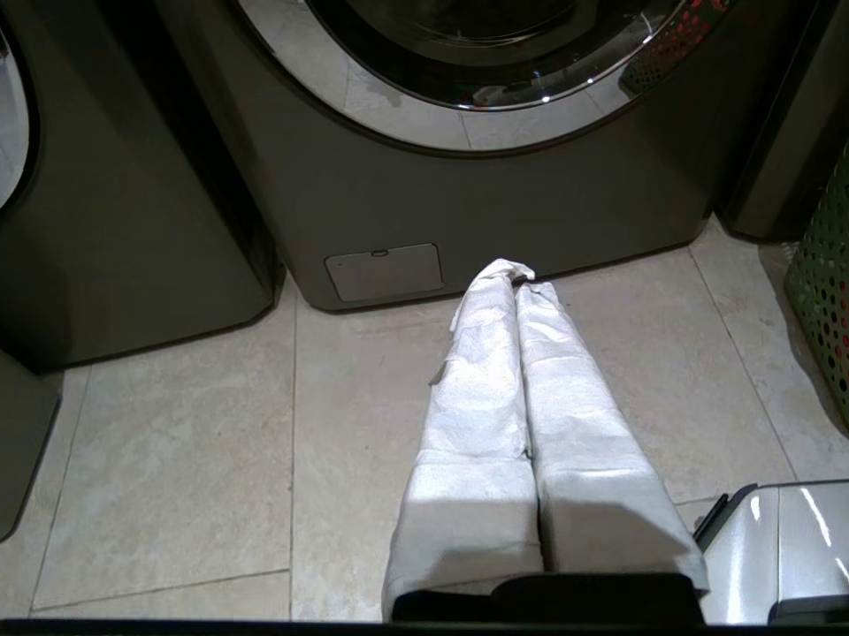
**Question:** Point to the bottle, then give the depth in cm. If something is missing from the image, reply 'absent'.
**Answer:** absent

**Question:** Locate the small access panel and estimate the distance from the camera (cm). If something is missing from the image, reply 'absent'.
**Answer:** (x=383, y=271), 85 centimeters

